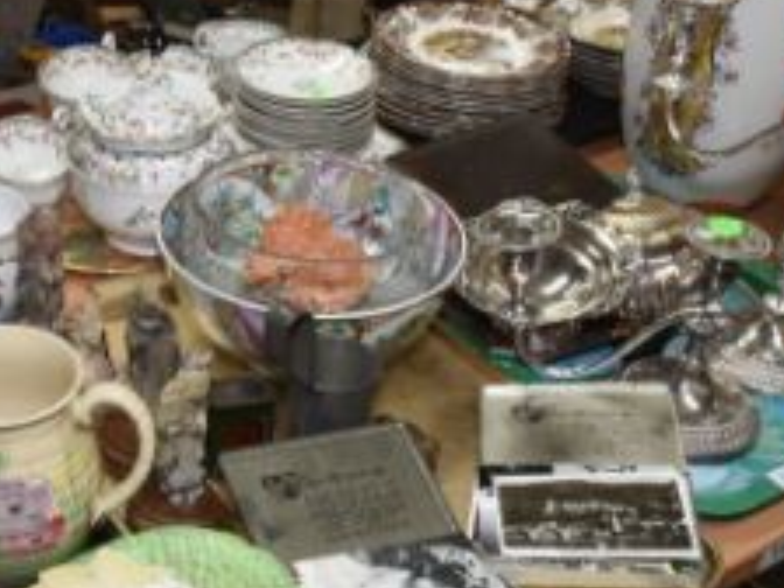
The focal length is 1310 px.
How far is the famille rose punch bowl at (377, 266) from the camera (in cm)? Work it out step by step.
Edges: (157, 245), (466, 245)
Actual size ≈ 28.6 cm
Size in pixels = 466 - 157 = 309 px
Distance from the camera = focal length · actual size / size in pixels = 1310 · 28.6 / 309 = 121.2 cm
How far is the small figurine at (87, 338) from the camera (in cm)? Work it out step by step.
Edges: (68, 286), (102, 379)
Actual size ≈ 8.4 cm
Size in pixels = √((102 - 68)² + (379 - 286)²) = 99 px
Distance from the camera = focal length · actual size / size in pixels = 1310 · 8.4 / 99 = 111.2 cm
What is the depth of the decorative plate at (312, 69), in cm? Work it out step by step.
Edges: (234, 63), (375, 77)
Actual size ≈ 15.6 cm
Size in pixels = √((375 - 234)² + (77 - 63)²) = 142 px
Distance from the camera = focal length · actual size / size in pixels = 1310 · 15.6 / 142 = 143.9 cm
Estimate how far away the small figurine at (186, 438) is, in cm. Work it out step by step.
Edges: (190, 353), (183, 507)
Actual size ≈ 11.6 cm
Size in pixels = √((190 - 183)² + (507 - 353)²) = 154 px
Distance from the camera = focal length · actual size / size in pixels = 1310 · 11.6 / 154 = 98.7 cm
